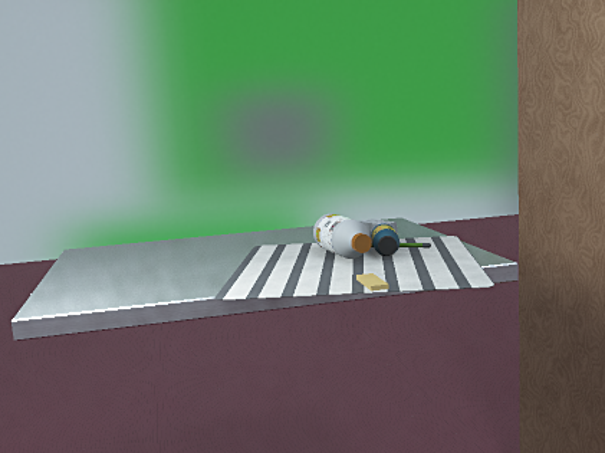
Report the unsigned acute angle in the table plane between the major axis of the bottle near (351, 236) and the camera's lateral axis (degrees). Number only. 71
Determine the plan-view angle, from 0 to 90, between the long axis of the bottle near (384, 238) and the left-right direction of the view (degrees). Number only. 88
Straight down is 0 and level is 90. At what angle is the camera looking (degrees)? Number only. 81
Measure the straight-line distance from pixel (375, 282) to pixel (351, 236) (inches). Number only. 7.0
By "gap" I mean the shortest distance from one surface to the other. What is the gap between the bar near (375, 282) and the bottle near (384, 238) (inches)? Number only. 4.8
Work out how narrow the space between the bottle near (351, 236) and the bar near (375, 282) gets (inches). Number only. 3.9
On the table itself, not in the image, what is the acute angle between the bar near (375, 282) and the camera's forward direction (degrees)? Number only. 11
